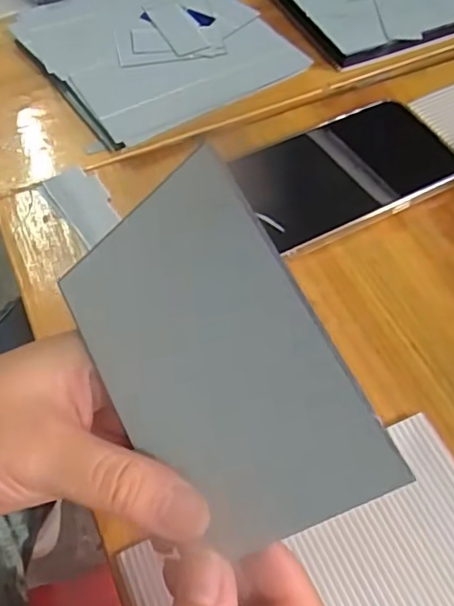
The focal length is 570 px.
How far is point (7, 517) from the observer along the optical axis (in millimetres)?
535

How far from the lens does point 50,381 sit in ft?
0.641

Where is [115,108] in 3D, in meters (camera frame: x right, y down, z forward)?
(-0.075, -0.130, 0.368)

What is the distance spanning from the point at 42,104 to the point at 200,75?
11.3 centimetres

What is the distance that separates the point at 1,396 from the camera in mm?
186

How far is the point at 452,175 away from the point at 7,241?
0.900 feet

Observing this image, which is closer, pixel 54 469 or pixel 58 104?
pixel 54 469

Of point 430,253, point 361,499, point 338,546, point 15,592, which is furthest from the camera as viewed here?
point 15,592

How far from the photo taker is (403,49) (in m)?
0.427

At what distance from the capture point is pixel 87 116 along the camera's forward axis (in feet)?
1.236

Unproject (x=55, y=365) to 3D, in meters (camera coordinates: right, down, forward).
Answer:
(-0.061, 0.022, 0.199)

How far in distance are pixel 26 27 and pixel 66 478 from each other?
1.197ft

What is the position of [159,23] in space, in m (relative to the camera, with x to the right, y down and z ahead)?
(-0.051, -0.213, 0.417)

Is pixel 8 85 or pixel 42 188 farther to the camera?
pixel 8 85

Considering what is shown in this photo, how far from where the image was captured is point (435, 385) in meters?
0.305

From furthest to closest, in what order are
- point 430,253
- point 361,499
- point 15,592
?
point 15,592 > point 430,253 > point 361,499

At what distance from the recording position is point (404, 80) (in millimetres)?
418

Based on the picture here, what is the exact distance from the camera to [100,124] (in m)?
0.367

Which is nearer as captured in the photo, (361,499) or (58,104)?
(361,499)

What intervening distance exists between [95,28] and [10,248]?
18.8 cm

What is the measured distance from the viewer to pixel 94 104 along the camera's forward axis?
37.2 cm

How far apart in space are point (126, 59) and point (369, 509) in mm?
323

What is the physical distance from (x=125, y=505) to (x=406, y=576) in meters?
0.162
